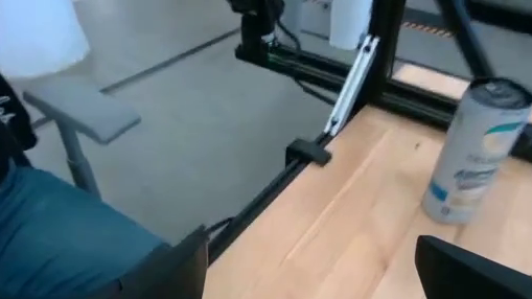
[request] How far does the can extend at its longest in mm?
[reply] 158
[request] Give me the depth of the can. Answer in mm.
[reply] 283
[request] Give me the width of the can, please. Answer in mm.
[reply] 53
